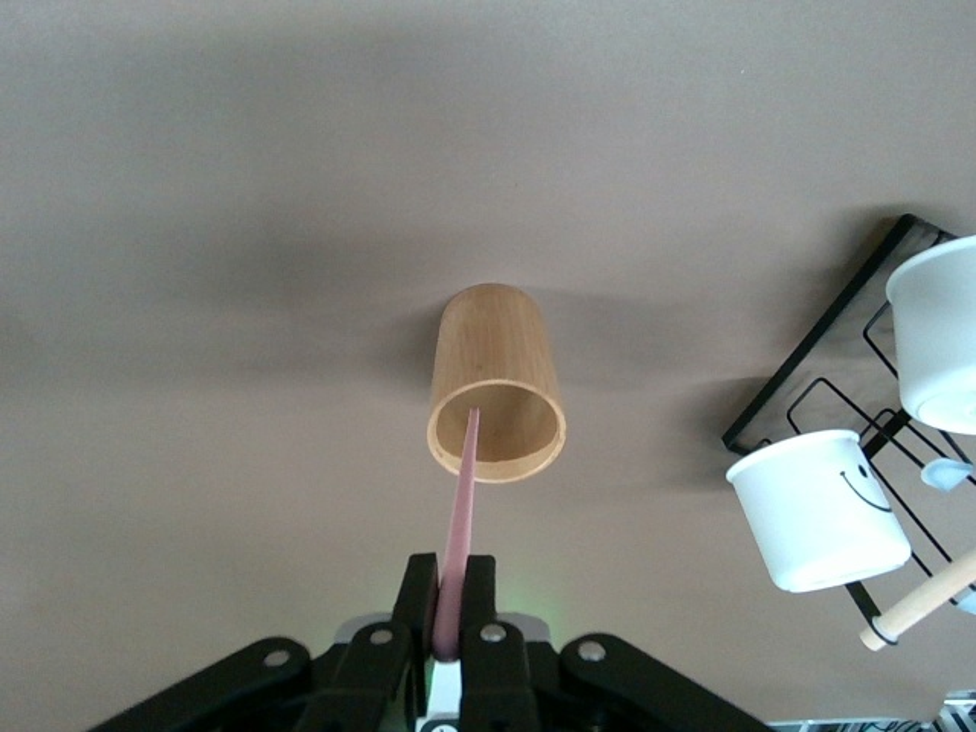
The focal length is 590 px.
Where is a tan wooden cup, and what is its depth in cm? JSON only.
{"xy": [497, 380], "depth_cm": 32.9}
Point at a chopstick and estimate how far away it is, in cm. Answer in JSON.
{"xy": [458, 519], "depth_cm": 18.6}
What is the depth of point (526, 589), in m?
0.634
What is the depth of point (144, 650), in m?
0.679
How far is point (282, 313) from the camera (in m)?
0.445
